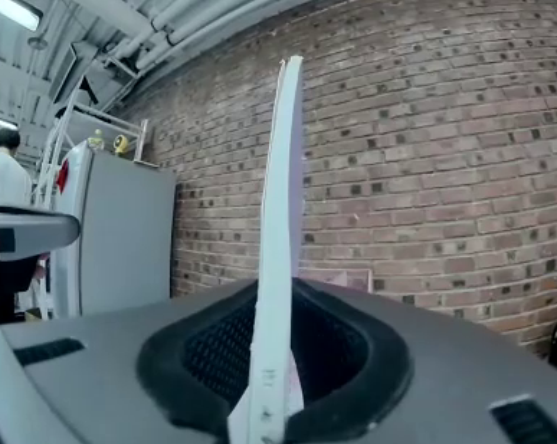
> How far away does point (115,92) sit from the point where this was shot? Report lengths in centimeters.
Approx. 171.6 cm
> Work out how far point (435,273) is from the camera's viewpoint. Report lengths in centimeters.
Approx. 67.1 cm
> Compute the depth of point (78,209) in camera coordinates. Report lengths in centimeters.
Approx. 74.0 cm
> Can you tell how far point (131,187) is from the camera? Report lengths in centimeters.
Approx. 95.6 cm
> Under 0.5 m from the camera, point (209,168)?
Nope
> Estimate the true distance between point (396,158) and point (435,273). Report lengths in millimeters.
Approx. 433 mm
